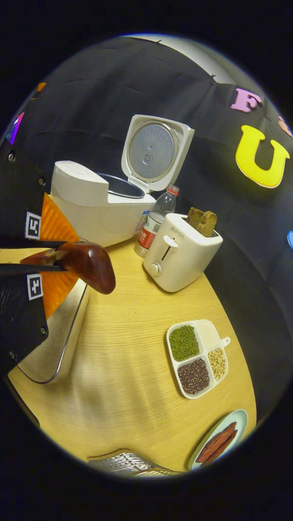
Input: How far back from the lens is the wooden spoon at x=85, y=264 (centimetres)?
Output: 8.0 centimeters
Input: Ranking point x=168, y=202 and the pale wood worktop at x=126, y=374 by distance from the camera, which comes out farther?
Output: point x=168, y=202
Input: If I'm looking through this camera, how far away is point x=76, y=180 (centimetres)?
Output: 18.1 centimeters
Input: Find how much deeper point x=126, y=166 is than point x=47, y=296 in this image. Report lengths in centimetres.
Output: 35.5 centimeters
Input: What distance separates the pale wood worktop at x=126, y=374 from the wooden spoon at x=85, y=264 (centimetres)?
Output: 19.6 centimeters
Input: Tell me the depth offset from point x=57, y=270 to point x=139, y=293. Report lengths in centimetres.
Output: 23.0 centimeters
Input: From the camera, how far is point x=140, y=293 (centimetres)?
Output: 32.2 centimeters
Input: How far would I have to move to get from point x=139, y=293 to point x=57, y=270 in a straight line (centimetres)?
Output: 24.6 centimeters
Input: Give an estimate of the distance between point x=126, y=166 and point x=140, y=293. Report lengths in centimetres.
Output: 41.4 centimeters
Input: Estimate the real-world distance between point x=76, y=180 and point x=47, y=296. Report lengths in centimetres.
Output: 18.8 centimeters
